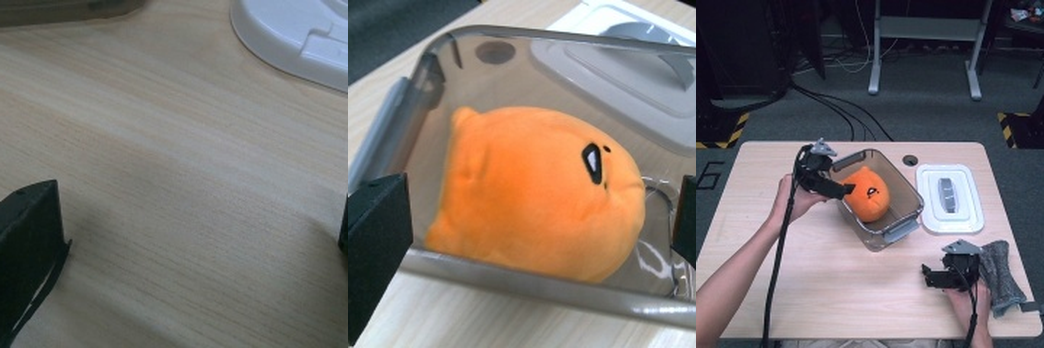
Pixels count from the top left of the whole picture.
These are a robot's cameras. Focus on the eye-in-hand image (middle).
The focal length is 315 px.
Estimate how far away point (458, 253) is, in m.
0.183
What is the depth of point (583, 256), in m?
0.176
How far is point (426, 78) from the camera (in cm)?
20.1
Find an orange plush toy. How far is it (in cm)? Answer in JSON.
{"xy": [537, 192], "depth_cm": 17.2}
